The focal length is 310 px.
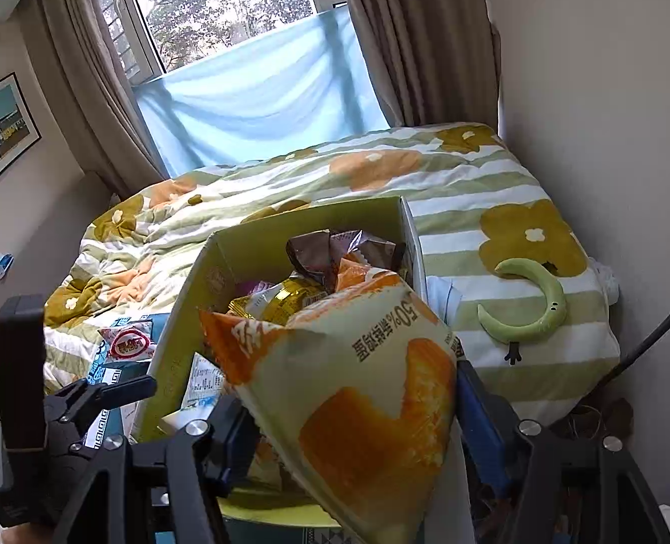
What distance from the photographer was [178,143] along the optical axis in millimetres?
1419

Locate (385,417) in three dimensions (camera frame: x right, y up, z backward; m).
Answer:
(0.014, -0.042, -0.082)

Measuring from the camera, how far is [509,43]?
2.490 feet

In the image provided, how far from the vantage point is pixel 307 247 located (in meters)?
0.296

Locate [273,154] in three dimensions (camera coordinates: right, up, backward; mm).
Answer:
(-322, 601, -1481)

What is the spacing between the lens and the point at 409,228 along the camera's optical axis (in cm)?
28.2

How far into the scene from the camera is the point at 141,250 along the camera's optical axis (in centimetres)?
109.4

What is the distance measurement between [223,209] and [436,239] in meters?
0.724

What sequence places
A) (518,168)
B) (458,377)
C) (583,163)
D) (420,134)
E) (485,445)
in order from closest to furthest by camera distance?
(485,445)
(458,377)
(583,163)
(518,168)
(420,134)

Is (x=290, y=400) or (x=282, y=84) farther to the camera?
(x=282, y=84)

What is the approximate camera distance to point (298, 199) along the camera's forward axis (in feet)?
2.975

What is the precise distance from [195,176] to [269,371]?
4.747 ft

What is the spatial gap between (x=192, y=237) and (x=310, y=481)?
1.069 m

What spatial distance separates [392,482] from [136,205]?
1485 mm

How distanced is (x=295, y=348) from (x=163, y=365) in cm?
24.3

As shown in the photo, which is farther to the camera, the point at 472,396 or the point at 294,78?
the point at 294,78

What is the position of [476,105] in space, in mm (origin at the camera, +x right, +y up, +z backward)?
(611, 754, -1123)

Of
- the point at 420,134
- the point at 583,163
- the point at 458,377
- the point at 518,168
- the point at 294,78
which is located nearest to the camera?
the point at 458,377

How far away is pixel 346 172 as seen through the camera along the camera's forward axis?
909mm

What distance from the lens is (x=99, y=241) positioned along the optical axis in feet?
3.499

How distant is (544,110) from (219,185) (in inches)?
47.09

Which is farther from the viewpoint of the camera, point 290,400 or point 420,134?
point 420,134

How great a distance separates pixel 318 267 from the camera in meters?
0.294
